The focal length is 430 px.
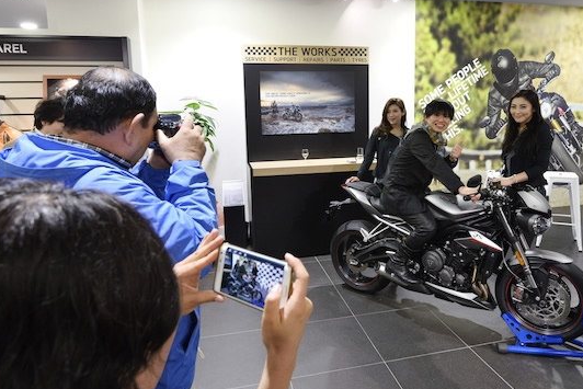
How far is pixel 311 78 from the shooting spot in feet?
15.9

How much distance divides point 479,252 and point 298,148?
2575 millimetres

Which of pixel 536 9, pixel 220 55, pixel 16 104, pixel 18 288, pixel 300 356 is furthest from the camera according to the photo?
pixel 536 9

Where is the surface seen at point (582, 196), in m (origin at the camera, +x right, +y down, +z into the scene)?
(4.25, 0.04, 6.38)

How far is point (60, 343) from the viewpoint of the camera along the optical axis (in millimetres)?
355

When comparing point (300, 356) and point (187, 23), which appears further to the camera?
point (187, 23)

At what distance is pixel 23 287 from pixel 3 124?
3.42 meters

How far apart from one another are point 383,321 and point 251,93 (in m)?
2.86

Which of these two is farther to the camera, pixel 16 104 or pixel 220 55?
pixel 220 55

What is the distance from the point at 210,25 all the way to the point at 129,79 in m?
3.94

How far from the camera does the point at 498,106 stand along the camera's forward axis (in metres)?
5.73

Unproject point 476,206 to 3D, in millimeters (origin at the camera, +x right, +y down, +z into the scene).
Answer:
(1210, 82, 2840)

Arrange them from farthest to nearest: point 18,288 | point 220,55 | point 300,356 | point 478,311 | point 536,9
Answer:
point 536,9, point 220,55, point 478,311, point 300,356, point 18,288

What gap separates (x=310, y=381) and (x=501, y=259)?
141 centimetres

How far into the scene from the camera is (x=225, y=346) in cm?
271

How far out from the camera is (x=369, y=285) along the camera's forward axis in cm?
346

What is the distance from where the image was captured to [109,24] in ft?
13.1

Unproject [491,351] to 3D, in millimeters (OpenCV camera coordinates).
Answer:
(1213, 954, 2586)

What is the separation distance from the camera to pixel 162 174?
4.25 ft

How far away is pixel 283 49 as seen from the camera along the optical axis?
4.72 meters

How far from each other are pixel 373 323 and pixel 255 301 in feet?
7.84

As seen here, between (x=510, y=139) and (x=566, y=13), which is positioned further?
(x=566, y=13)

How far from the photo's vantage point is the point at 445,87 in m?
5.44
